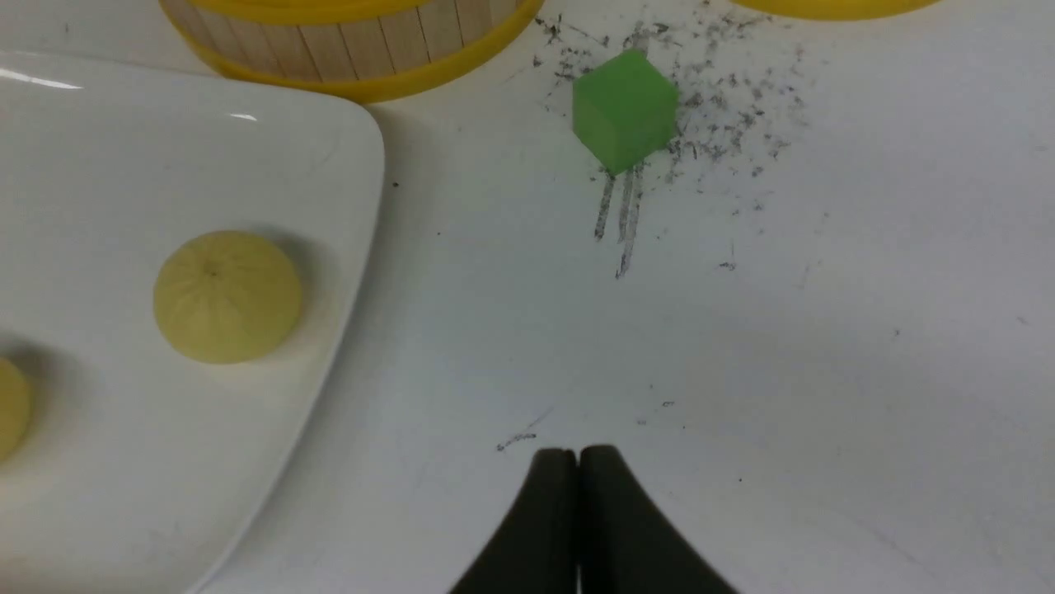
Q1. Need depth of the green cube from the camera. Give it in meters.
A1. 0.324

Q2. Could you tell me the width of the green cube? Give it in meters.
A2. 0.047

